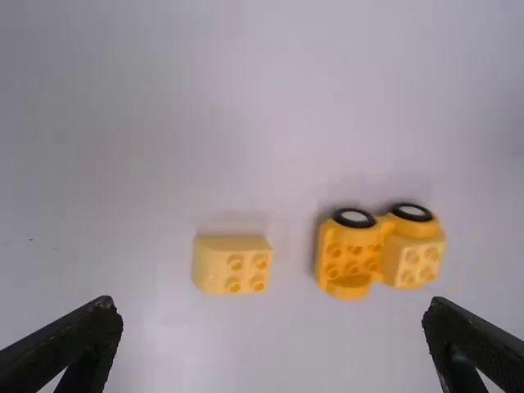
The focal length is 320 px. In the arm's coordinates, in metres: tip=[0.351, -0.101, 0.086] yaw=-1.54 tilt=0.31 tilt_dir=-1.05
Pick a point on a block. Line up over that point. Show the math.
Block: at (232, 265)
Where the gripper would land: (219, 200)
Offset right in the picture ~ 0.003 m
Offset up in the picture ~ -0.036 m
Picture right, in the arm's axes = (cos(yaw), sin(yaw)) = (cos(-1.54), sin(-1.54)) = (0.031, -1.000)
Picture up, in the arm's axes = (-sin(yaw), cos(yaw)) = (1.000, 0.031)
Move = offset right * picture right + offset up * picture up = 0.003 * (0.031, -1.000) + (-0.036) * (1.000, 0.031) = (-0.036, -0.004) m
Target = tip + move = (0.351, -0.101) + (-0.036, -0.004) = (0.315, -0.105) m
Length of the move = sqrt((-0.036)**2 + (-0.004)**2) = 0.036 m
Lined up already (within 0.02 m)? 0.036 >= 0.02, so no
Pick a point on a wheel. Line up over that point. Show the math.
Wheel: at (350, 217)
Where the gripper would land: (219, 200)
Offset right in the picture ~ 0.085 m
Offset up in the picture ~ -0.016 m
Picture right, in the arm's axes = (cos(yaw), sin(yaw)) = (cos(-1.54), sin(-1.54)) = (0.031, -1.000)
Picture up, in the arm's axes = (-sin(yaw), cos(yaw)) = (1.000, 0.031)
Move = offset right * picture right + offset up * picture up = 0.085 * (0.031, -1.000) + (-0.016) * (1.000, 0.031) = (-0.013, -0.085) m
Target = tip + move = (0.351, -0.101) + (-0.013, -0.085) = (0.338, -0.186) m
Length of the move = sqrt((-0.013)**2 + (-0.085)**2) = 0.086 m
Lined up already (within 0.02 m)? 0.086 >= 0.02, so no
